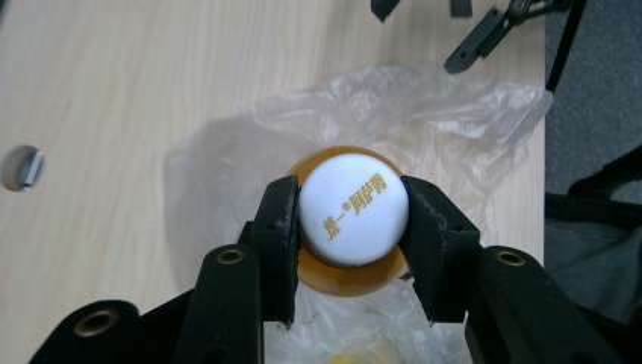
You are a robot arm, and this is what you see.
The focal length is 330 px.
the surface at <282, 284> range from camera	7.6 cm
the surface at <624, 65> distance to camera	98.8 cm
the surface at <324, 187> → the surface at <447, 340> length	19.4 cm
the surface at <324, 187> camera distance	9.2 cm
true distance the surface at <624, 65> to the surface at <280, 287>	135.4 cm
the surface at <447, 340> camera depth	22.7 cm
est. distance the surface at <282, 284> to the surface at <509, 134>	25.3 cm
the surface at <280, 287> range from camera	7.6 cm
